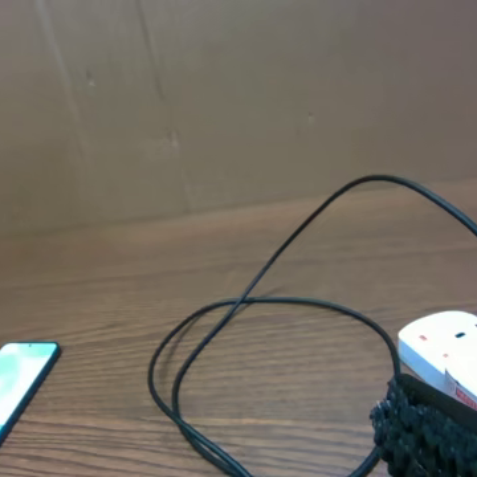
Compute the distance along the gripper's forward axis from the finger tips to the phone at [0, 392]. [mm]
That'd be 235 mm.
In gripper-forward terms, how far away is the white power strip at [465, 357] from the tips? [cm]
The white power strip at [465, 357]: 14.0 cm.
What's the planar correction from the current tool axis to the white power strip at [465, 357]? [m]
The gripper should go 0.178 m right and 0.107 m down.
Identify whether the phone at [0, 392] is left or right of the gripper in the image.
Looks like left.
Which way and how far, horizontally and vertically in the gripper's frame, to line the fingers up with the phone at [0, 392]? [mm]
The in-plane displacement from the gripper axis to the phone at [0, 392] amounts to 170 mm left and 232 mm down.
